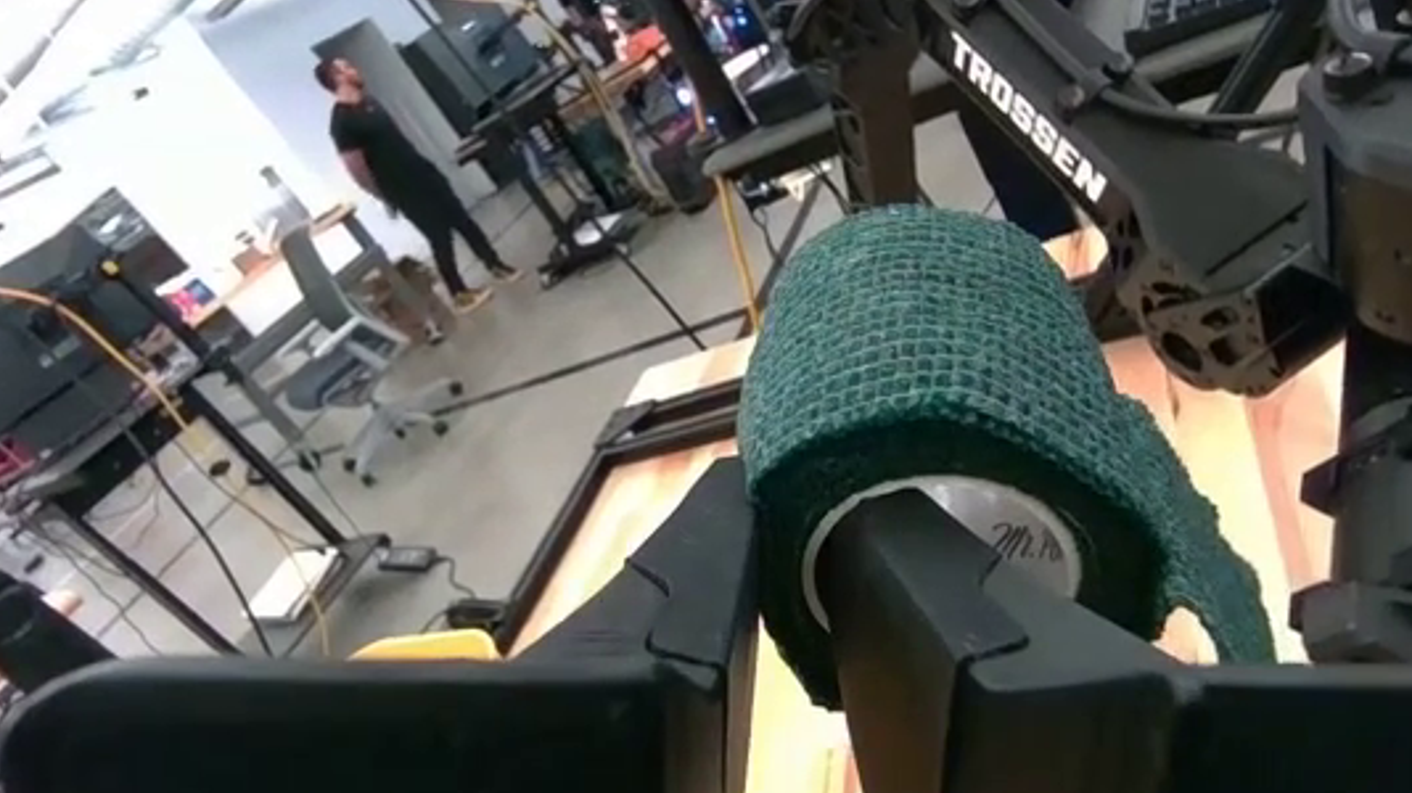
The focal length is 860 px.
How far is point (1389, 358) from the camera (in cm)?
23.9
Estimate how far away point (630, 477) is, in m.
0.869
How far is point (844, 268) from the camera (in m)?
0.112
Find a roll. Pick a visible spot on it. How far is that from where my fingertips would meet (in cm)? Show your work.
Where the fingertips would meet: pixel (797, 493), depth ≈ 11.0 cm
Roll: pixel (924, 426), depth ≈ 8.6 cm
Ahead = object depth − fingertip depth = 8.6 − 11.0 = -2.4 cm
Right of the fingertips ≈ 1.0 cm
Down from the fingertips ≈ -1.1 cm
Distance = √(ahead² + right² + down²) = √((-2.4)² + 1.0² + (-1.1)²) = 2.8 cm
